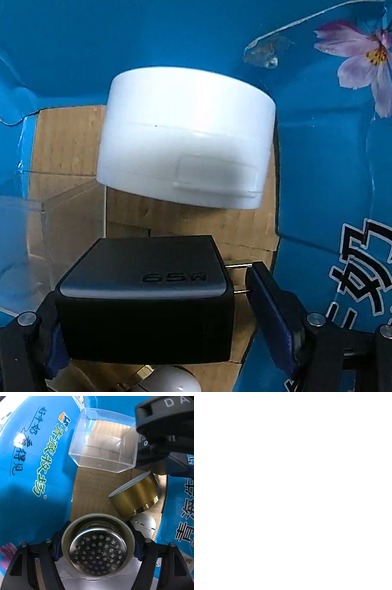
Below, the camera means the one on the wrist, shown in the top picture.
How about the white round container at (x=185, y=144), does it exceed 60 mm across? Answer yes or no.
no
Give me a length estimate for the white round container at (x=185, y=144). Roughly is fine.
Looks like 54 mm.
